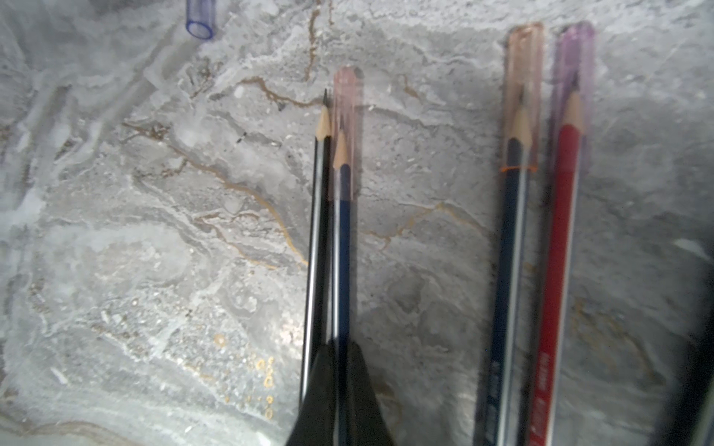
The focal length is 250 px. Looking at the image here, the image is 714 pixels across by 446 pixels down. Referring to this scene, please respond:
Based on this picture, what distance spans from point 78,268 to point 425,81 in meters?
0.177

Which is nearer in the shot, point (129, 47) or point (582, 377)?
point (582, 377)

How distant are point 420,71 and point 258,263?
97 mm

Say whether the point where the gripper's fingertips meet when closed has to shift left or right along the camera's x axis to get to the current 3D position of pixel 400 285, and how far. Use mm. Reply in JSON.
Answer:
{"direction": "right", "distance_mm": 20}

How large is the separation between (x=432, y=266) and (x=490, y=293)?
0.022 m

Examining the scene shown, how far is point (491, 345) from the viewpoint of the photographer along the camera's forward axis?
0.291ft

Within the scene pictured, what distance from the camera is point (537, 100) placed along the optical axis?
90 millimetres

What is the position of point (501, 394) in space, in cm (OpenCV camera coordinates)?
(5.4, 5.7, 8.7)

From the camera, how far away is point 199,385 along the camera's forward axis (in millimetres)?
108

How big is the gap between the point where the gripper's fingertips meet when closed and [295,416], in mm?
32

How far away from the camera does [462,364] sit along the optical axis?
0.091m

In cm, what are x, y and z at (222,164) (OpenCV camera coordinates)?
(-5.4, -2.2, 11.0)

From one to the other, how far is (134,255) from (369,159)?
0.376ft

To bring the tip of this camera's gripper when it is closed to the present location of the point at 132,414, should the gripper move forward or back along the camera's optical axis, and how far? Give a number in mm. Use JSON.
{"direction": "forward", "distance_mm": 17}

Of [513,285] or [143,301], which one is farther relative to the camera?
[143,301]

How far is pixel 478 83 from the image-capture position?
0.093 metres

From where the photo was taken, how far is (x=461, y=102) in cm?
9.4

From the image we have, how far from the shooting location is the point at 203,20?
114 mm

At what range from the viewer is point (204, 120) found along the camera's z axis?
11.2 centimetres

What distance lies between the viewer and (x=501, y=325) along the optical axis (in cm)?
8.7

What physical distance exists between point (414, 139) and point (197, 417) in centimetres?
14.2

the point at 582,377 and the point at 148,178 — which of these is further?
the point at 148,178

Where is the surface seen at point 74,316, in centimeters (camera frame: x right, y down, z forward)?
(-13.0, 4.4, 12.0)

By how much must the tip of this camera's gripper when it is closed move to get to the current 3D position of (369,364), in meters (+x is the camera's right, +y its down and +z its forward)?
(0.009, 0.002, 0.001)

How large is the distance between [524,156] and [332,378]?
0.316ft
